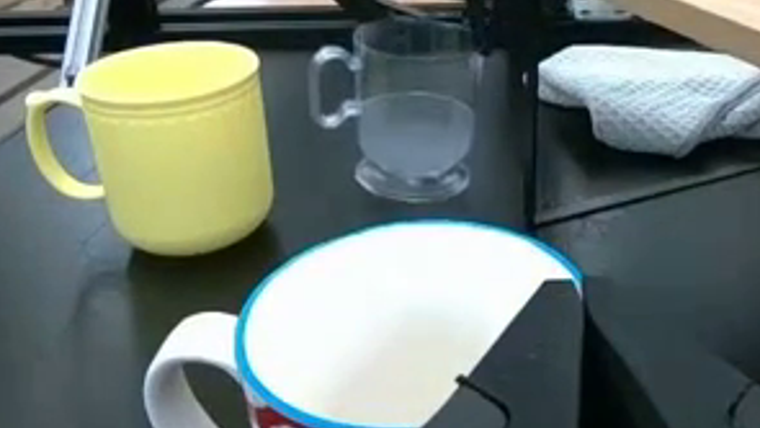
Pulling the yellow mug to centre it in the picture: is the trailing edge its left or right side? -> left
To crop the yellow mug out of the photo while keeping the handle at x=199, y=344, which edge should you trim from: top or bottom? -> top
